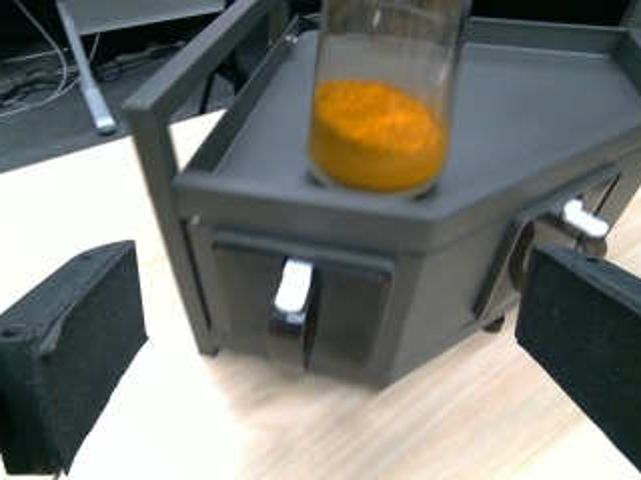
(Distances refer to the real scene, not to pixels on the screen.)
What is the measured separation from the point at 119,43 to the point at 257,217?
276.7 centimetres

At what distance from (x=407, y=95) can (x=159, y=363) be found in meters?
0.208

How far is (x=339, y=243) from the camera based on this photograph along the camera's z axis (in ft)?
0.554

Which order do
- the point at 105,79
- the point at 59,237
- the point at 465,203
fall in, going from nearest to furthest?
the point at 465,203 < the point at 59,237 < the point at 105,79

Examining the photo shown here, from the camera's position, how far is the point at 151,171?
16.3 cm

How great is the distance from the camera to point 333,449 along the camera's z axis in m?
0.232

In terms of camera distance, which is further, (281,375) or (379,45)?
(281,375)

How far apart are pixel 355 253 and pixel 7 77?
2.881 metres

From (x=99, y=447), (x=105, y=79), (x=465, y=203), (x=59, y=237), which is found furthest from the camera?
(x=105, y=79)

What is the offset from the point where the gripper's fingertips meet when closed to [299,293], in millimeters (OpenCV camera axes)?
(-10, 12, 49)

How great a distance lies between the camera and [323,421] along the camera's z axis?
0.243 meters

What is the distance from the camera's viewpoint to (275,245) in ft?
0.570

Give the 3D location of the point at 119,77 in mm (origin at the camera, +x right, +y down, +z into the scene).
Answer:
(-1137, -922, 2372)

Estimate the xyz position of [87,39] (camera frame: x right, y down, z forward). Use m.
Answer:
(-1.287, -1.111, 2.300)

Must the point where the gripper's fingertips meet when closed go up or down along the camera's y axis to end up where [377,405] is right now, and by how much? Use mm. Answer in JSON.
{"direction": "down", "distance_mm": 88}

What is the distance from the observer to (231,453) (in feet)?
0.751

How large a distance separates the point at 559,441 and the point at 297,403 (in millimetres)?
143

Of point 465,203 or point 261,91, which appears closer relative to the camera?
point 465,203

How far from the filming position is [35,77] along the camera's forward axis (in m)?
2.286

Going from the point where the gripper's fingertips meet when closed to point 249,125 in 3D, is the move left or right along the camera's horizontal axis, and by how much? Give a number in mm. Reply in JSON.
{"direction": "left", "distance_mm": 42}

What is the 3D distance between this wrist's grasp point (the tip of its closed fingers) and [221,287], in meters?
0.098

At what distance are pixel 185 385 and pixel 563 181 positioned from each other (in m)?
0.223

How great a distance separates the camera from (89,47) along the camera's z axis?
7.608ft

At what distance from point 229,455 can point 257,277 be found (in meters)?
0.110

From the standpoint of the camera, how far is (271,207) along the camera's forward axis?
0.165m

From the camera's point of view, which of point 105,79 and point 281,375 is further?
point 105,79

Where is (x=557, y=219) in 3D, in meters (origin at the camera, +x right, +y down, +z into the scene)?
(0.101, -0.009, 0.193)
